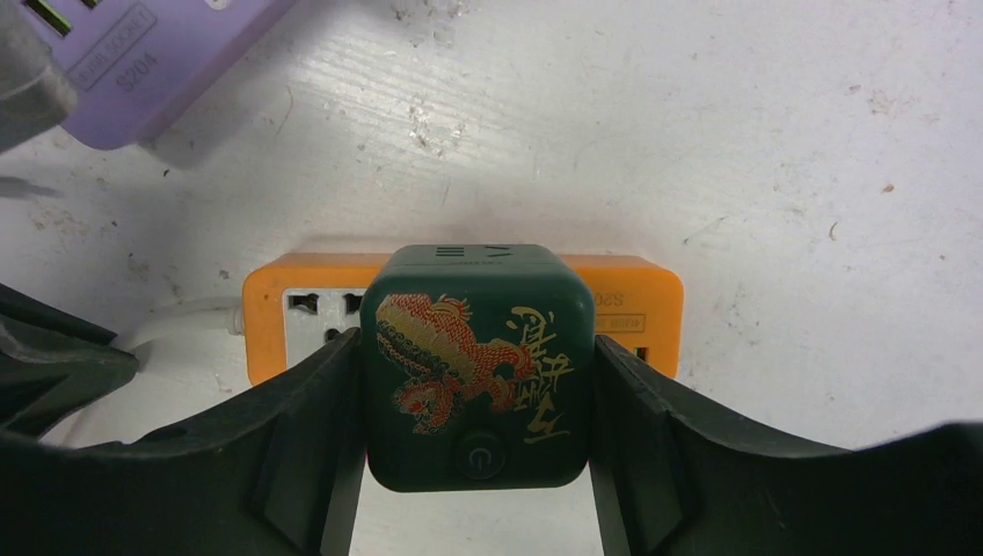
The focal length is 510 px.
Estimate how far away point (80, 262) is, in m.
0.198
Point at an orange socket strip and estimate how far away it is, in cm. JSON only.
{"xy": [636, 289], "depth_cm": 17.9}
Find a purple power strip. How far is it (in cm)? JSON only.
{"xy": [145, 51], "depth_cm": 15.5}
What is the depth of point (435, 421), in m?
0.117
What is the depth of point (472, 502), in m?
0.230
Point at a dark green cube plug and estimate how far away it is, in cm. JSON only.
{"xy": [475, 309], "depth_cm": 11.3}
